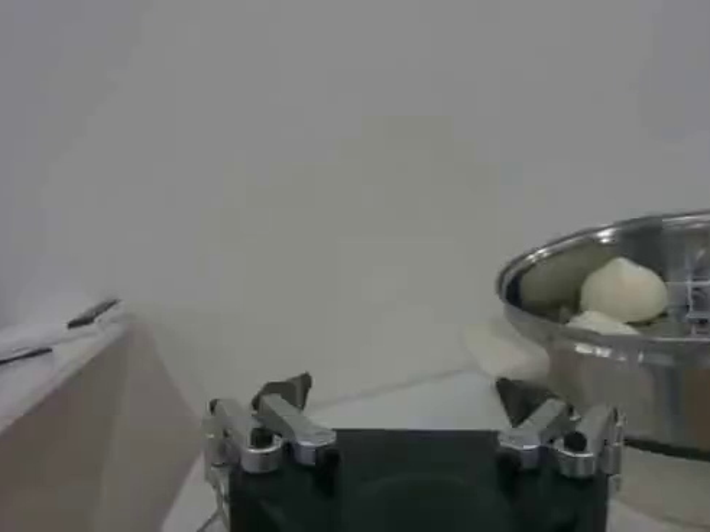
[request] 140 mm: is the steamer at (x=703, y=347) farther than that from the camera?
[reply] Yes.
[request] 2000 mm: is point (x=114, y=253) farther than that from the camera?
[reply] No.
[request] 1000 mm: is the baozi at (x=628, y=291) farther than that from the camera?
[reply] No.
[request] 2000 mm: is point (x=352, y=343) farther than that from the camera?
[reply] No.
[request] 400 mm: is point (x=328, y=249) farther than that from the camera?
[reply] Yes.
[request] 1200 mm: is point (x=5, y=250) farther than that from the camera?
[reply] No.
